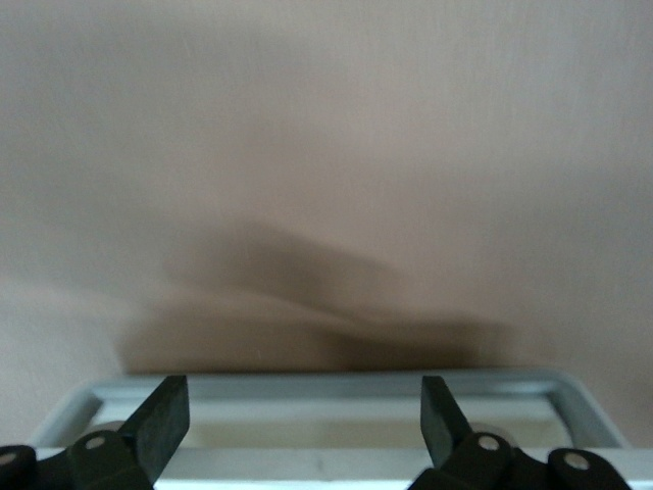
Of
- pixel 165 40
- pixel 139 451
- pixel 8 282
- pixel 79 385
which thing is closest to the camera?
pixel 139 451

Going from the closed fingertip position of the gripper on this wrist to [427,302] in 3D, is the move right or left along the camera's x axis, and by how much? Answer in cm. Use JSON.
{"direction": "right", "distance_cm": 6.1}

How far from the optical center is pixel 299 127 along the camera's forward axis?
0.171 meters

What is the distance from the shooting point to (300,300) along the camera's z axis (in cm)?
21.2

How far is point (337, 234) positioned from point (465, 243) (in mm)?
62

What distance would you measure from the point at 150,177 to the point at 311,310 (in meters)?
0.105

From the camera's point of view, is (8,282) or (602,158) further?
(8,282)

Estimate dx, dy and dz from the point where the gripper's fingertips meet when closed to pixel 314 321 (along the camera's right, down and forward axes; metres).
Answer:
(0.002, -0.023, 0.053)

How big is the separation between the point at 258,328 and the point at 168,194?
0.086 meters

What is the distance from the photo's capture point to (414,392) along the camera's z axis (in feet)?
0.708

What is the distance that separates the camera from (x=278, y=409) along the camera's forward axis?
0.215m

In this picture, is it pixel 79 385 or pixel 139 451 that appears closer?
pixel 139 451

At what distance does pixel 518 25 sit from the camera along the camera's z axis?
0.488 ft

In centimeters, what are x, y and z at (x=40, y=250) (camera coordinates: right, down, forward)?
(-15.3, 0.1, 20.8)

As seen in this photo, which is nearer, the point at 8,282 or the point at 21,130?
the point at 21,130

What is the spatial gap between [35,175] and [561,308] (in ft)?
0.891

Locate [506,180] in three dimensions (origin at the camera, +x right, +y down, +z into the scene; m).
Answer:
(0.079, -0.031, 0.176)

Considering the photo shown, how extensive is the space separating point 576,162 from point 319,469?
163mm

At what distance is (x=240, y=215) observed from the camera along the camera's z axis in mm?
192

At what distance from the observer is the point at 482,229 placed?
0.613ft

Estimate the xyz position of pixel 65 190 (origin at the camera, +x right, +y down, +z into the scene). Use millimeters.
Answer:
(-129, -29, 191)

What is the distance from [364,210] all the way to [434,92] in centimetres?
5.9

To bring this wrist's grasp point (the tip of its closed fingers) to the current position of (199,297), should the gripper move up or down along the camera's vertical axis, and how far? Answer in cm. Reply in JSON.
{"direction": "up", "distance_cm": 3.6}

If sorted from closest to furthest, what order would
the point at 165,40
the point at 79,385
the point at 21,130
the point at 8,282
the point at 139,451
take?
the point at 139,451 → the point at 165,40 → the point at 21,130 → the point at 8,282 → the point at 79,385

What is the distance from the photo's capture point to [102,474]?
0.089 metres

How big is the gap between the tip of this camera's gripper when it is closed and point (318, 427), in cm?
5.8

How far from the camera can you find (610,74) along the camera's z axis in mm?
154
